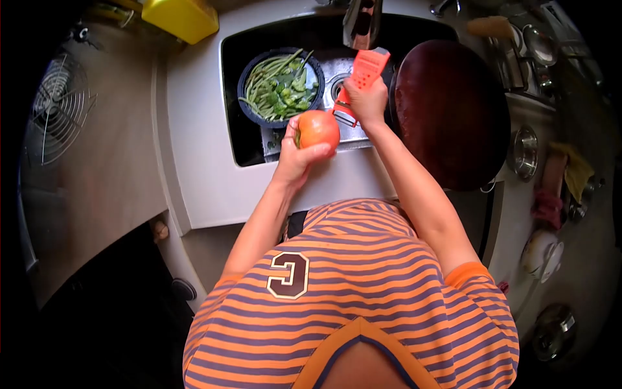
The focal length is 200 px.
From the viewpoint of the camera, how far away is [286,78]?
450 millimetres

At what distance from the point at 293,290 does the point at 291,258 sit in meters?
0.044

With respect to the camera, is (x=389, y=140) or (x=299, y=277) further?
(x=389, y=140)

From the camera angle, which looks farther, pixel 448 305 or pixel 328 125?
pixel 328 125

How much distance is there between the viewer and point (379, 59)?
0.915 ft

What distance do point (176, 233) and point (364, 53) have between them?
0.585 m

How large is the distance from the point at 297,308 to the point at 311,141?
0.225m

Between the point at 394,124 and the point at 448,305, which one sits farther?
the point at 394,124

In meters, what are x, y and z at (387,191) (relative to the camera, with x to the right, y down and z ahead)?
(0.147, -0.026, 0.433)

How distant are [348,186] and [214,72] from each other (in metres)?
0.415

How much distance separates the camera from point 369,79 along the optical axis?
305 millimetres

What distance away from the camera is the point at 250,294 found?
18.5cm

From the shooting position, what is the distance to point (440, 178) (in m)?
0.379

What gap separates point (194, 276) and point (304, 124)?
486mm

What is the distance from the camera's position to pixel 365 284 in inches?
7.83

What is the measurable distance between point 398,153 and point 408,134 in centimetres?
9.6

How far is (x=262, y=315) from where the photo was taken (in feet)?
0.526

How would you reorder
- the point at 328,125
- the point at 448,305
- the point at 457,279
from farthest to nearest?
the point at 328,125, the point at 457,279, the point at 448,305

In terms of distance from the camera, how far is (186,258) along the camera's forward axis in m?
0.425

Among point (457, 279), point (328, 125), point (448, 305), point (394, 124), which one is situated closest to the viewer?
point (448, 305)

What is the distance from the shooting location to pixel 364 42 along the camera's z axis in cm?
17.8

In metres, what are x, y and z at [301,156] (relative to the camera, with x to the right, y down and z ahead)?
(-0.032, -0.070, 0.293)

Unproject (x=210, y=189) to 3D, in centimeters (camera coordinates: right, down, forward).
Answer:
(-26.0, -3.2, 41.0)
